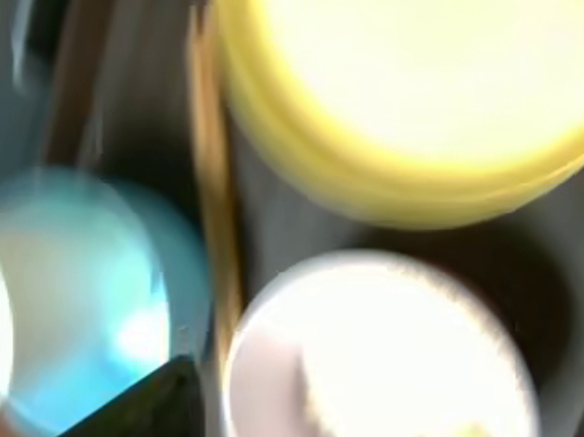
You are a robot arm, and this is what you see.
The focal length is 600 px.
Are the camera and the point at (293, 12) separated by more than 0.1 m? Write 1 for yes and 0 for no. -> 1
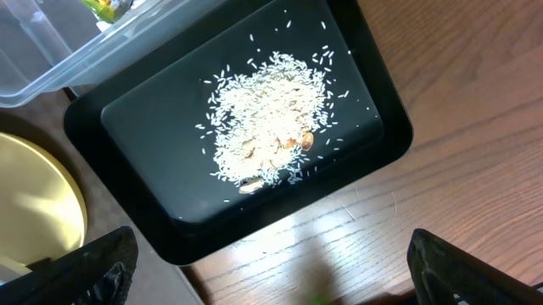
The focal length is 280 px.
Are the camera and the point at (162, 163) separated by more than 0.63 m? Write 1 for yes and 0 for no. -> 0
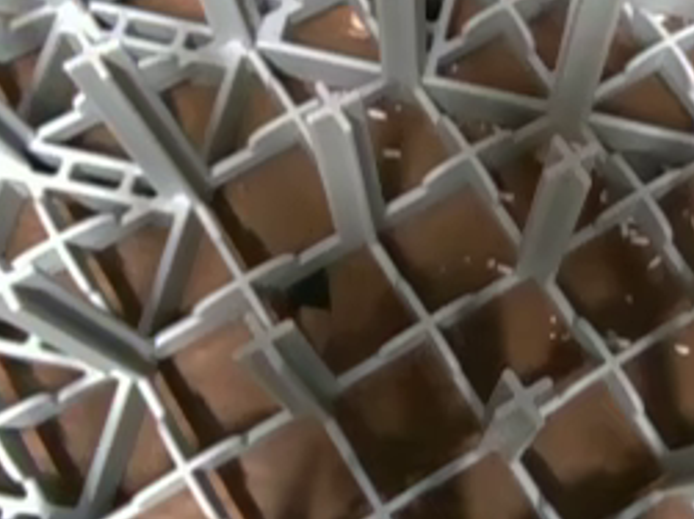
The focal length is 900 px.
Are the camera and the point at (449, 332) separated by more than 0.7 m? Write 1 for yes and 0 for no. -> 0
